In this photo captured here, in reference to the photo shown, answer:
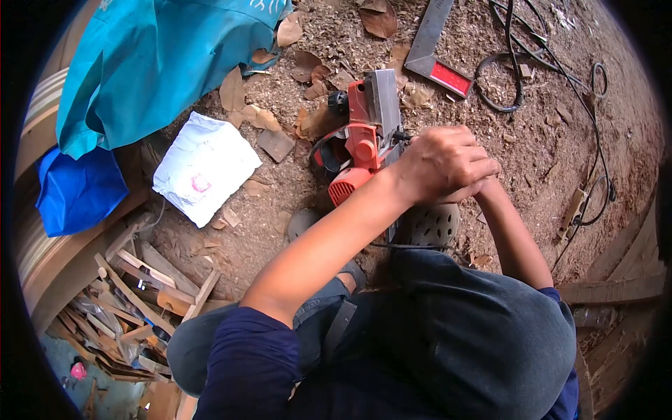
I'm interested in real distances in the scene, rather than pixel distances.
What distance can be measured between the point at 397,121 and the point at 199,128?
400 millimetres

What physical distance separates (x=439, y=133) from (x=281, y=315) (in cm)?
29.7

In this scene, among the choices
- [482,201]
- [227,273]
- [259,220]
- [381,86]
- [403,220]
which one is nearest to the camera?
[381,86]

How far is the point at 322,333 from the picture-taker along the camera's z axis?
1.134ft

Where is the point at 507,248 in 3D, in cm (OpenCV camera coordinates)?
(26.3, 6.2, 27.0)

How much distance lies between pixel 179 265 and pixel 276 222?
64.0cm

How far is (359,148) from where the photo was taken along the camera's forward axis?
0.928 feet

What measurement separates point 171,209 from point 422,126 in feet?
2.568

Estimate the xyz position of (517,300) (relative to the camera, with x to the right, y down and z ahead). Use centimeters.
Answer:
(15.1, 7.9, 13.0)

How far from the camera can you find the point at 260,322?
207mm

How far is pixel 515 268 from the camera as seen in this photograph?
26.2cm

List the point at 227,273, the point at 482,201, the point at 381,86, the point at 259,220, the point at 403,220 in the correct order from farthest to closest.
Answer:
1. the point at 227,273
2. the point at 259,220
3. the point at 403,220
4. the point at 482,201
5. the point at 381,86

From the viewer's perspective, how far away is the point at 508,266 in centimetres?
28.1

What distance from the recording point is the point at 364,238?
266 millimetres

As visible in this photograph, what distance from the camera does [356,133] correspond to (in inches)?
11.06

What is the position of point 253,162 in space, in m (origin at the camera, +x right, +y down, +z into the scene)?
(-0.190, -0.100, 0.419)

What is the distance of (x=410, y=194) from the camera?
25.0cm

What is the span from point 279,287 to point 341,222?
0.112 m

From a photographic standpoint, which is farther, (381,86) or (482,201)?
(482,201)

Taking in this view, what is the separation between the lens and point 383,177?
0.262m

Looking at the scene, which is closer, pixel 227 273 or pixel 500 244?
pixel 500 244

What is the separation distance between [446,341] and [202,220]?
21.96 inches

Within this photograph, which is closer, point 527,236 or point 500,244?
point 527,236
